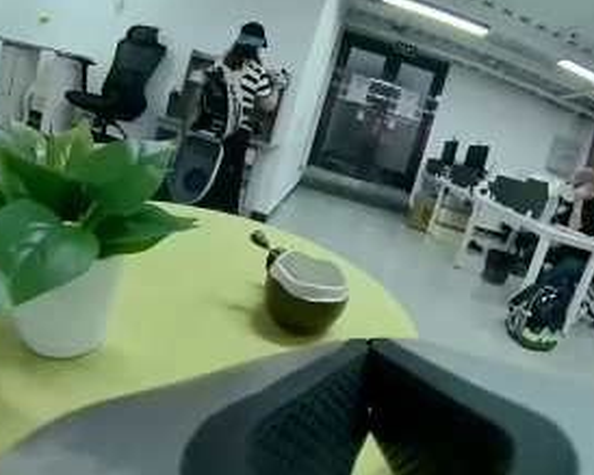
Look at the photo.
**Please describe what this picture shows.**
A gripper faces a round yellow table holding a potted green plant and a small dark brown object with a pale top, while a person in a striped top stands in the office behind it.

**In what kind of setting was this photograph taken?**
The photograph was taken in an office with white walls, desks and chairs.

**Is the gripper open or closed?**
Closed, or very nearly so.

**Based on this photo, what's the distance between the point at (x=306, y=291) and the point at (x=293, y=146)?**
The distance is about 2.89 metres.

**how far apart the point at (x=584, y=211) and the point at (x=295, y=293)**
About 2.67 metres.

